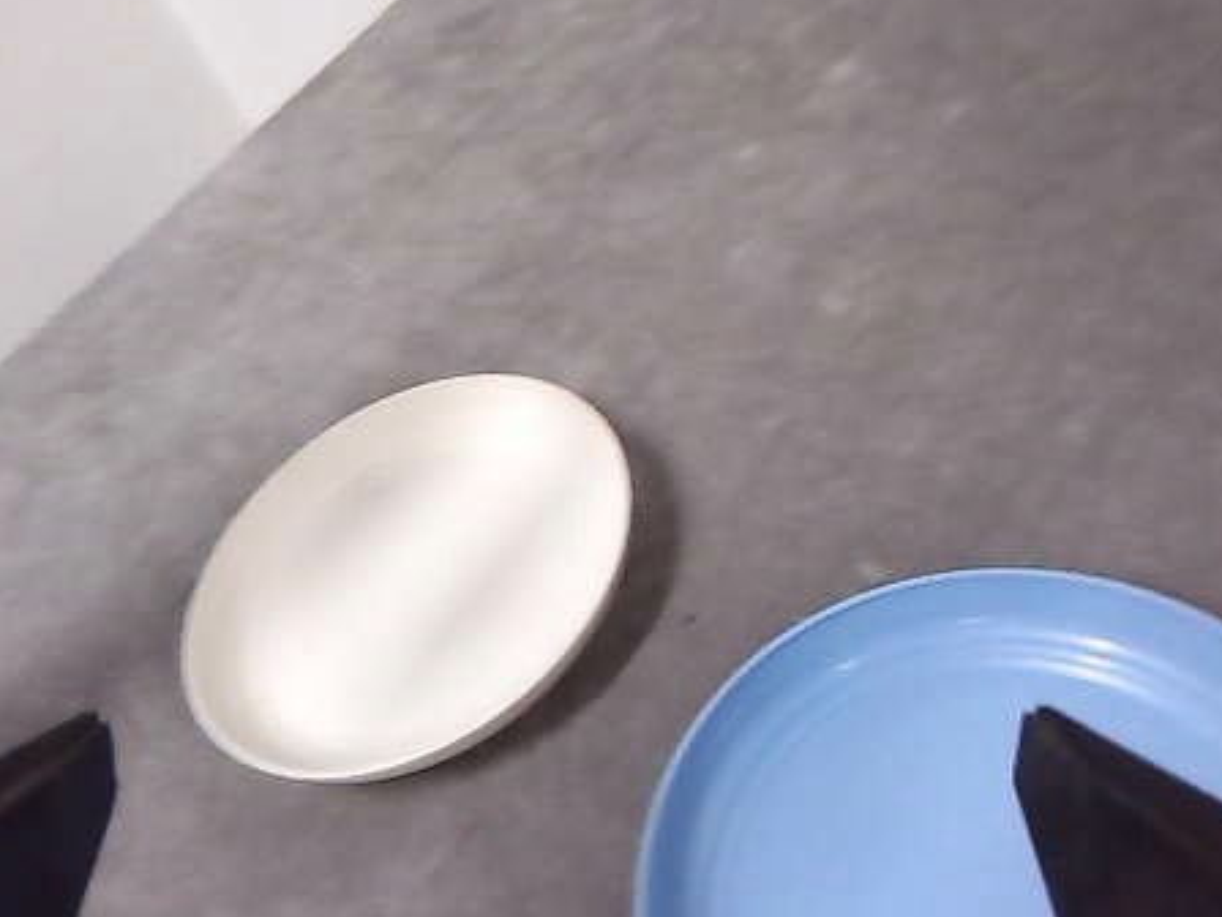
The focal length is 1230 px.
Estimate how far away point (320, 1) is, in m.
1.214
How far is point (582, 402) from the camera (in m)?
0.506
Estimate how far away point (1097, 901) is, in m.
0.106
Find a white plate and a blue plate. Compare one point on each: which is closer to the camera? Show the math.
White plate: at (413, 577), depth ≈ 51.4 cm
Blue plate: at (953, 841), depth ≈ 35.6 cm
Comparison: 35.6 < 51.4
Closer to the camera: blue plate
